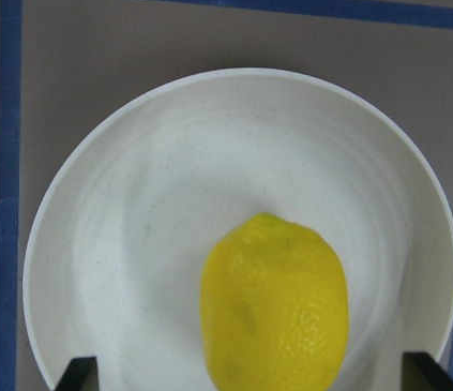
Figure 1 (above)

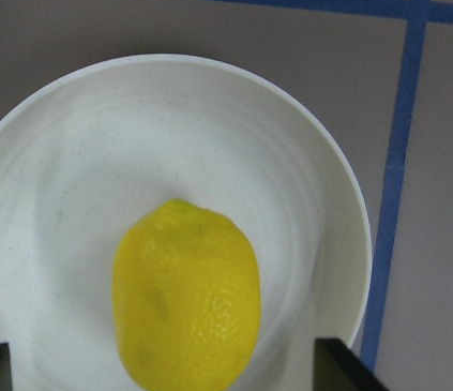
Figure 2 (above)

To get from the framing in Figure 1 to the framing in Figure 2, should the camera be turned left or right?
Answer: right
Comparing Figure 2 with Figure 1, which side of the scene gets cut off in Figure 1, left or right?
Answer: right
